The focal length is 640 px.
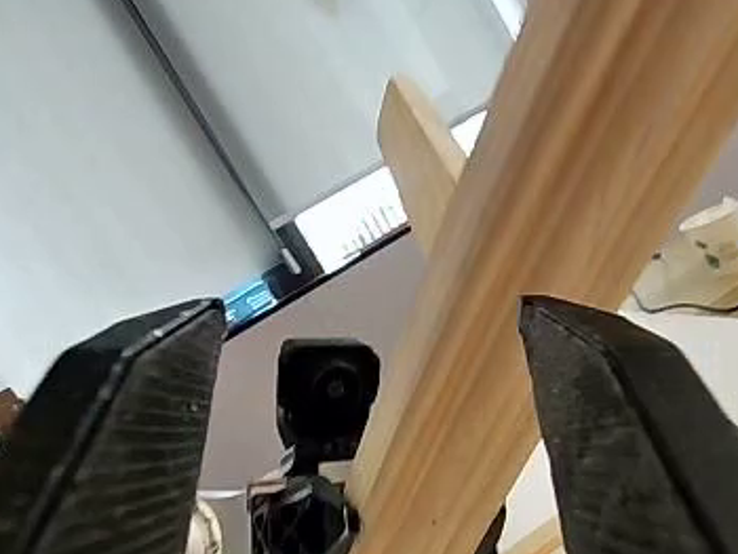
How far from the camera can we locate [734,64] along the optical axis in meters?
0.106

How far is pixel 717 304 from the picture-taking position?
2.626 feet

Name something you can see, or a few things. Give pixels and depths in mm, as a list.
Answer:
- leg (642, 66): 106 mm

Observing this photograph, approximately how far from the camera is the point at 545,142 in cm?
11.4

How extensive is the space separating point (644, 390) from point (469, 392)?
0.094 metres

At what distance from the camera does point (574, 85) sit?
10.8cm

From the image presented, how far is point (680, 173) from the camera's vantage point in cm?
11.7

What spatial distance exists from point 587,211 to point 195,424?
3.13 inches

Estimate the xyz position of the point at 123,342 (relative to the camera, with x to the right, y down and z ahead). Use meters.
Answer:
(-0.029, 0.008, 0.075)

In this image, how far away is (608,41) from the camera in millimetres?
103

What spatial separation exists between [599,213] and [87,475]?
0.321 feet

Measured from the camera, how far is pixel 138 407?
2.76 inches

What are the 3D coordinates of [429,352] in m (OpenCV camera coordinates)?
(0.014, 0.018, 0.150)

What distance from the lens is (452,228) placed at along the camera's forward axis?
0.433 feet
